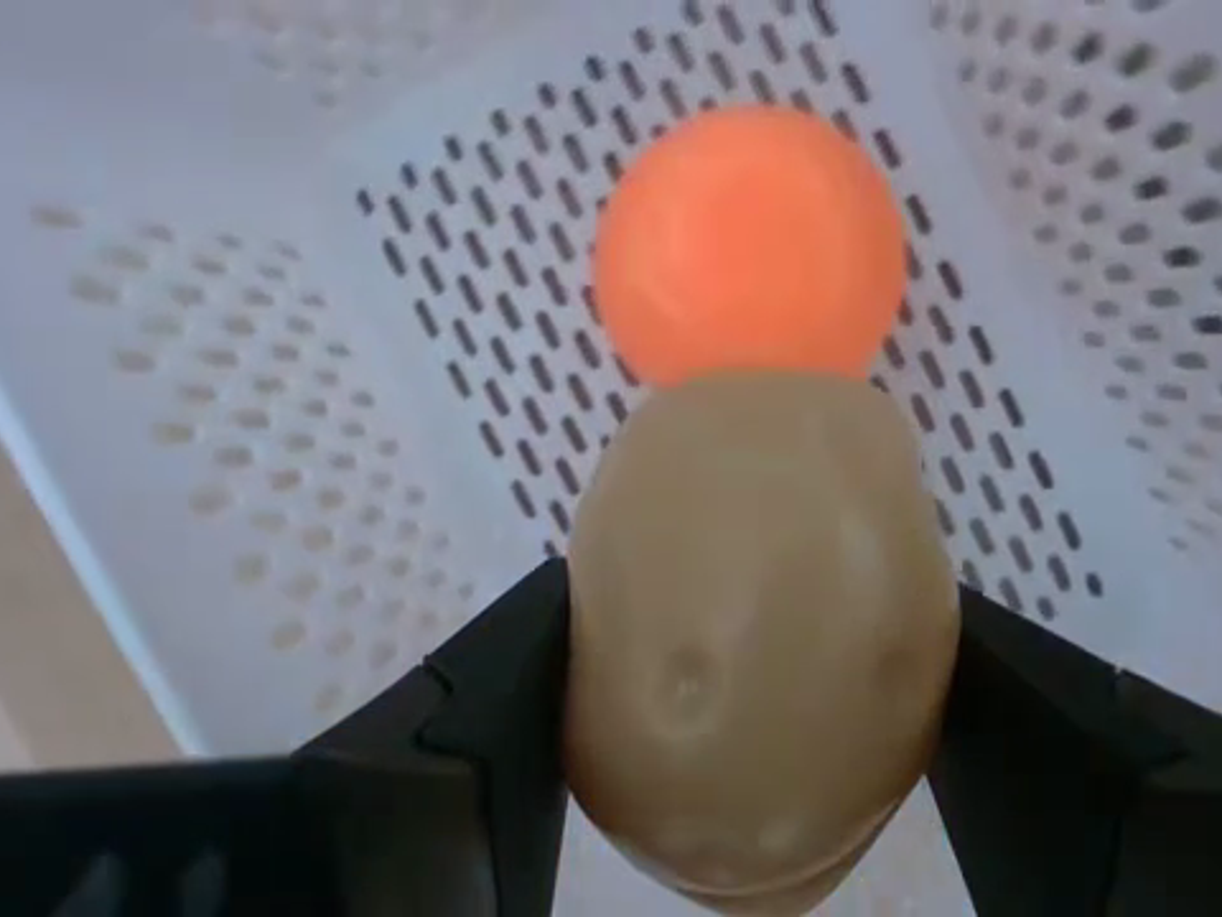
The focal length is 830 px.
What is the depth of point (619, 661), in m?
0.074
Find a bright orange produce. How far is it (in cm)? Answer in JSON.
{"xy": [747, 258], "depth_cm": 12.0}
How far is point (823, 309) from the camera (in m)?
0.123
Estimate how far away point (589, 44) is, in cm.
15.7
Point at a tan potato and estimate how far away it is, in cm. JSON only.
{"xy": [765, 622], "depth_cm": 7.1}
